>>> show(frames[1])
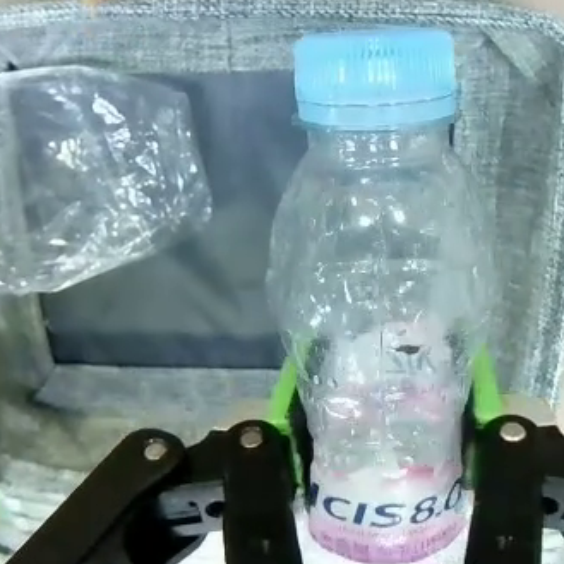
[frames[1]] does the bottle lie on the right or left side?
right
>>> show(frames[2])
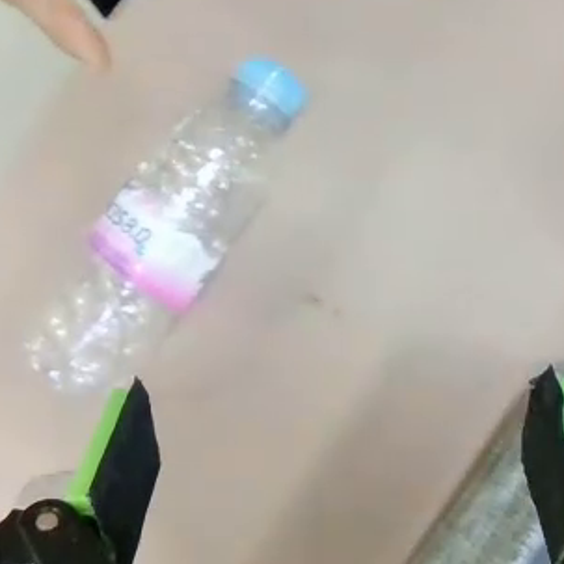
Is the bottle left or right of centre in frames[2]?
left
